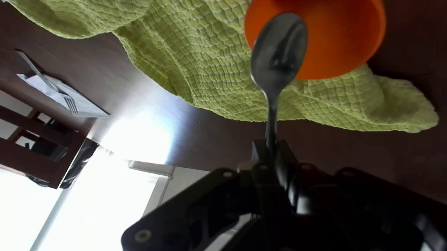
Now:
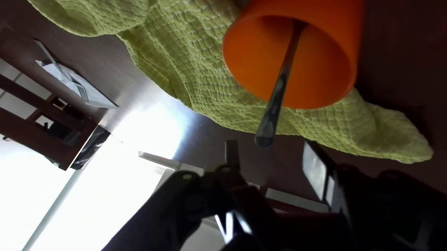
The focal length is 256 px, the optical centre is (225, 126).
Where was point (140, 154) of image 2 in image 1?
[130, 165]
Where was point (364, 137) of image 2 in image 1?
[375, 109]
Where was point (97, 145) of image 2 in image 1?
[84, 161]
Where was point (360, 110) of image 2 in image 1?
[370, 82]
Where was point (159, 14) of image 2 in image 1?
[159, 5]
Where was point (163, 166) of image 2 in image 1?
[155, 174]
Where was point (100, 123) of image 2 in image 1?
[88, 135]
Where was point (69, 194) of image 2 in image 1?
[58, 215]
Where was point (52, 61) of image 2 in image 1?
[37, 72]
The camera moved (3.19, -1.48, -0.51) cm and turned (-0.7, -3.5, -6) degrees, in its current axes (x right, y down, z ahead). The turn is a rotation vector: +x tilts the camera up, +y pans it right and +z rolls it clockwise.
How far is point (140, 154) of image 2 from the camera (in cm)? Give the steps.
Match in image 1: (130, 165)
Lens distortion: small
Without the rotation = (130, 165) rotated by (0.7, 3.5, 6) degrees = (144, 152)
Shift in x = 144 - 140 = 4 px, too small to triangulate
Estimated depth ≈ 187.1 cm
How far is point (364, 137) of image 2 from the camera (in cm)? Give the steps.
Match in image 1: (375, 109)
Lens distortion: small
Without the rotation = (375, 109) rotated by (0.7, 3.5, 6) degrees = (398, 122)
Shift in x = 398 - 364 = 34 px
Pixels from centre = 398 - 225 = 173 px
Depth = (focal length × move right - pixels from centre × move ahead) / shift = (256 × 3.19 - 173 × (-0.51)) / 34 = (816.64 - (-88.23)) / 34 = 904.87 / 34 = 26.6 cm
